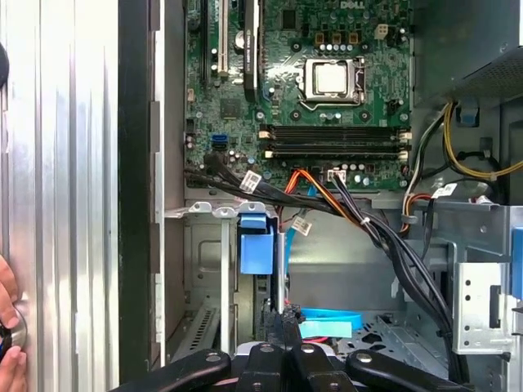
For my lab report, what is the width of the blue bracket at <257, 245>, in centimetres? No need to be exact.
2 cm
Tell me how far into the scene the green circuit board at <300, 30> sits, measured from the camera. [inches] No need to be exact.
14 in
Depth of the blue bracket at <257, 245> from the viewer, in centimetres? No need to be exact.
21 cm
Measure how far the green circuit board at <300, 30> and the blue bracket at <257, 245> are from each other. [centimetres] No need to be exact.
26 cm
